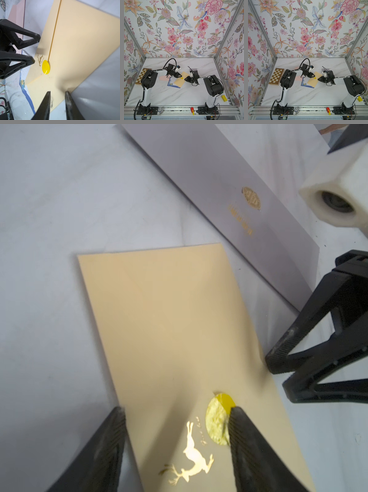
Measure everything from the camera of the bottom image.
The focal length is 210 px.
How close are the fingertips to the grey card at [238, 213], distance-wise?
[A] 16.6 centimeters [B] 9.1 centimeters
A
